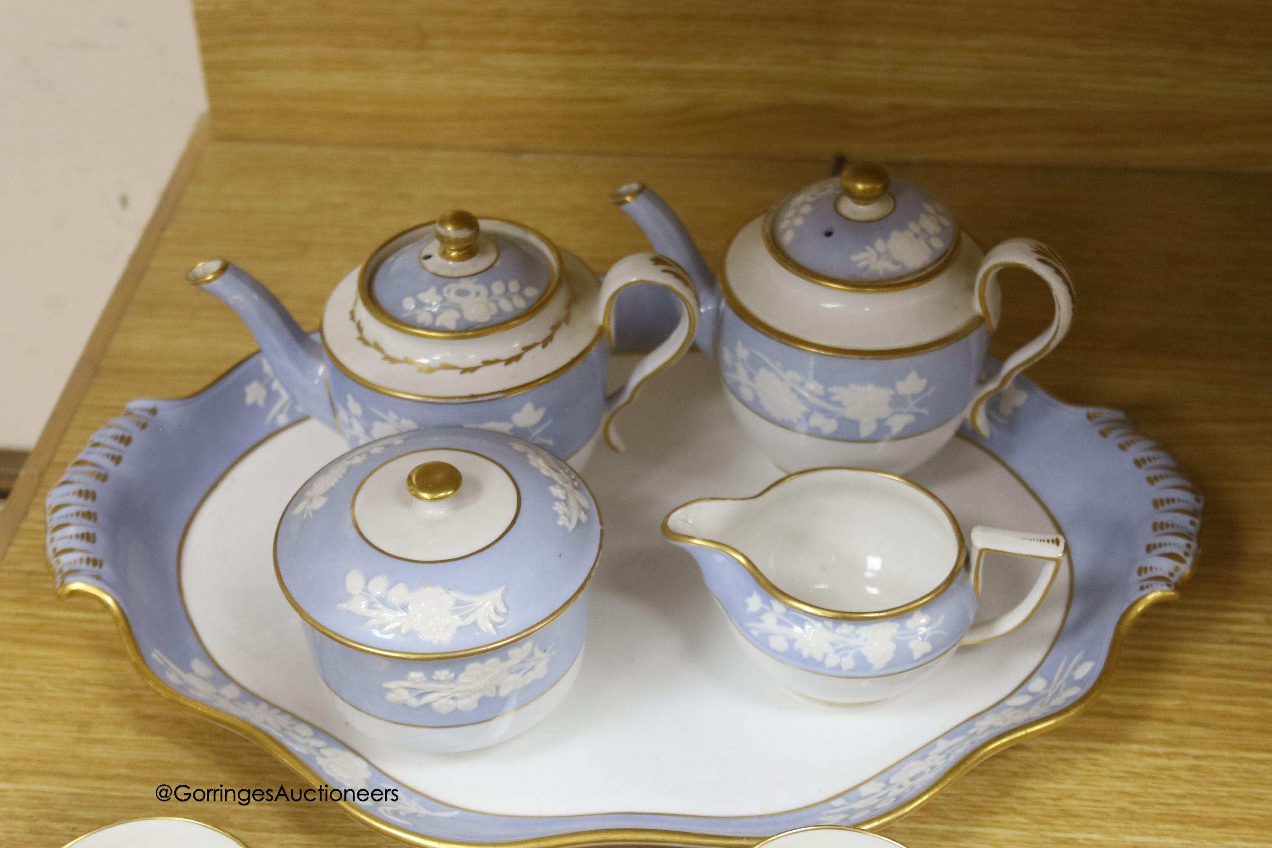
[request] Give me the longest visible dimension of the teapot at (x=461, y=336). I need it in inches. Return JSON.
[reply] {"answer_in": 7.3}
